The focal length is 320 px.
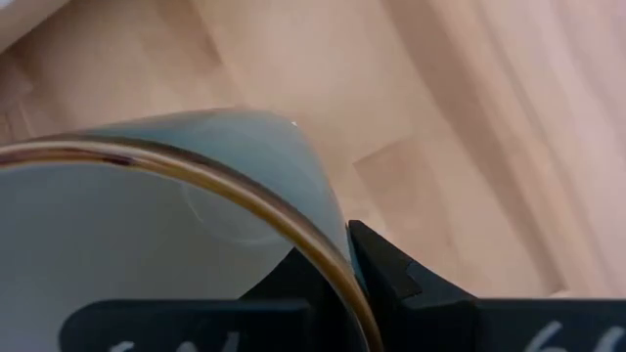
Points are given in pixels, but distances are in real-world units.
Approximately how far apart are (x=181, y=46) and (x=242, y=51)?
44 millimetres

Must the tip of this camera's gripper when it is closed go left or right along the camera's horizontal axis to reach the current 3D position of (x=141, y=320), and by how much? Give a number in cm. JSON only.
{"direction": "left", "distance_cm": 2.9}

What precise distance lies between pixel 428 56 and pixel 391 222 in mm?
115

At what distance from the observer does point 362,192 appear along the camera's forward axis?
8.97 inches

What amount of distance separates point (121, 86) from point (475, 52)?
0.246m

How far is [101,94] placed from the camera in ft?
0.766

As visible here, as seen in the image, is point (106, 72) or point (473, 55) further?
point (106, 72)

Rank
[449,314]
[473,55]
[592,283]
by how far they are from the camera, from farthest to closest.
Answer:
[592,283], [473,55], [449,314]

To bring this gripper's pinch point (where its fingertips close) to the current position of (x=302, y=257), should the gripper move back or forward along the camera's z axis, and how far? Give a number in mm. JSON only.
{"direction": "back", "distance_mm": 33}

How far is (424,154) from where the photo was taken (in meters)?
0.219

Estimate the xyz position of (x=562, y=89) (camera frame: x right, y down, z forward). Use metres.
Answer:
(0.161, -0.057, 0.200)

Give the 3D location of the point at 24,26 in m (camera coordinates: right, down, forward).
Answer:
(-0.173, -0.092, 0.191)

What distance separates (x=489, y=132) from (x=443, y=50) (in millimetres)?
62

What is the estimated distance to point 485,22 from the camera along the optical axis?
0.198 m

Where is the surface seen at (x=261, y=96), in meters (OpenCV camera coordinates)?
(-0.034, -0.057, 0.221)

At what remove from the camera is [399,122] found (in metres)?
0.216

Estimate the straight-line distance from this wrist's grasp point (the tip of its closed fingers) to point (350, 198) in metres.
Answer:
0.122

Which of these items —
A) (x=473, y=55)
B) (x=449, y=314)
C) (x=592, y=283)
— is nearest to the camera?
(x=449, y=314)

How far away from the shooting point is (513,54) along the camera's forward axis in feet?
0.655

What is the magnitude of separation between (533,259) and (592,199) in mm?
55

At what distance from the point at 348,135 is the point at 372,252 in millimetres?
150

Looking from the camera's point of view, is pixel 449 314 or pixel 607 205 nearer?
pixel 449 314

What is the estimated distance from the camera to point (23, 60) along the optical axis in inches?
9.24

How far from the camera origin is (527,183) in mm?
215

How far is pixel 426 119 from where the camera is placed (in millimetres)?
214

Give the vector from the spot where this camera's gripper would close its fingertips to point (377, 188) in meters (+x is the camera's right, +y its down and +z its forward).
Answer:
(0.037, -0.012, 0.117)
